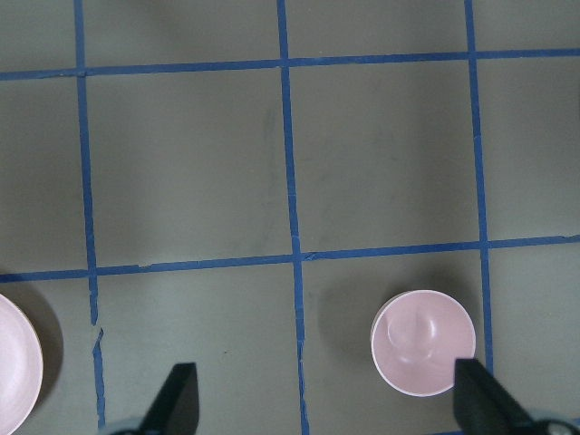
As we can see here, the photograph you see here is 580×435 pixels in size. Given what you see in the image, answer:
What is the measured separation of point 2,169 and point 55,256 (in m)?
0.120

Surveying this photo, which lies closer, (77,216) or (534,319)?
(77,216)

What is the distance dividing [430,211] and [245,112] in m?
0.257

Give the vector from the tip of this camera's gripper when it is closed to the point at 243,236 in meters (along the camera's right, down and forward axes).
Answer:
(-0.070, -0.037, 0.348)

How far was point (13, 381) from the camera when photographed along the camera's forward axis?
19.16 inches

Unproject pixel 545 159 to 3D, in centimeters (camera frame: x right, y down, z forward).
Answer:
(32.1, -7.6, 53.1)

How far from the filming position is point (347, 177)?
1.691 ft

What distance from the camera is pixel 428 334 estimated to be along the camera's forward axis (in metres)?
0.519

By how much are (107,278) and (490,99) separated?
0.517 metres

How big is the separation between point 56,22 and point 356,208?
419 millimetres

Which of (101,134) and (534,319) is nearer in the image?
(101,134)

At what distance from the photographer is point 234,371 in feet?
1.666

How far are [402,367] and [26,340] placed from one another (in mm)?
441

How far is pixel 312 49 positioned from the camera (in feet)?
1.679

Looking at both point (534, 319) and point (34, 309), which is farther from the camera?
point (534, 319)

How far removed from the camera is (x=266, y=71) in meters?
0.508

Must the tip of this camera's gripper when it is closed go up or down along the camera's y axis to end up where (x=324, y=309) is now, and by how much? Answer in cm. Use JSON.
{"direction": "down", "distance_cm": 5.3}

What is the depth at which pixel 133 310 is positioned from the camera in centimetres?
50.0

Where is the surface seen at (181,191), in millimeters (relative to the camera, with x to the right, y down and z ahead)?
(-131, -33, 503)

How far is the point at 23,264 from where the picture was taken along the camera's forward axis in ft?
1.613

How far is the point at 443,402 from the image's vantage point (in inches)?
20.81

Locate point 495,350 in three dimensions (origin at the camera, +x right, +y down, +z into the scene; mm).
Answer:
(258, 166, 531)

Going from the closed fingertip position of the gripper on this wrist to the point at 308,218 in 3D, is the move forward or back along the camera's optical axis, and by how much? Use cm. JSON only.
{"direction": "forward", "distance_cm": 35.3}

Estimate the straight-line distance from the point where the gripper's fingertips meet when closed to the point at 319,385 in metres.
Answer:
0.385

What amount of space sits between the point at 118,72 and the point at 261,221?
24.4cm
